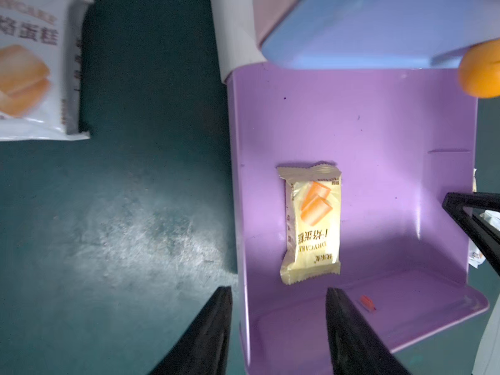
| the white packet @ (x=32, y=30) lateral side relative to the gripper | left |
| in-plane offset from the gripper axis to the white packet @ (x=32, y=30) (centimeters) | left 12.3 and up 10.5 |
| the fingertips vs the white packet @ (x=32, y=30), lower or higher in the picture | lower |
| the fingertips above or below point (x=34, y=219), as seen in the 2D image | below |
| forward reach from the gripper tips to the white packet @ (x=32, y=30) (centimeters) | 6.2 |
